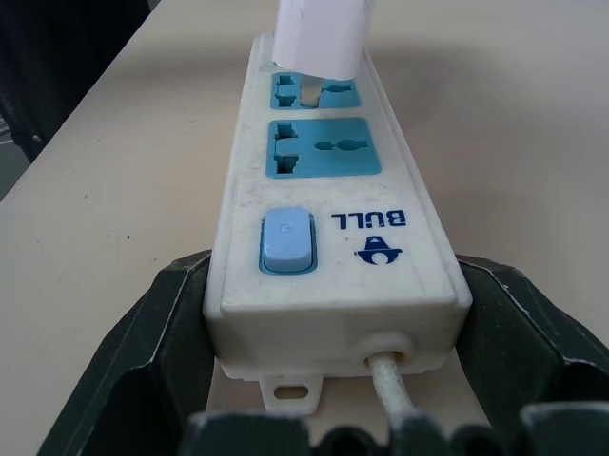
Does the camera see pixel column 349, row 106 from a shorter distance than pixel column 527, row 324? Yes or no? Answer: no
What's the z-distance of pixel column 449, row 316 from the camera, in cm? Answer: 7.4 cm
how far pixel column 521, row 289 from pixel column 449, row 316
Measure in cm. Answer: 1.4 cm
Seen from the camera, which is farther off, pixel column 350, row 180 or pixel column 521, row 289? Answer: pixel column 350, row 180
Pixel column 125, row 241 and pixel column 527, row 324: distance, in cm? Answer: 13.0 cm
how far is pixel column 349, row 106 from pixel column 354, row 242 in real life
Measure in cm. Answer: 6.2 cm
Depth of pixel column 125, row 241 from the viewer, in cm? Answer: 14.1 cm
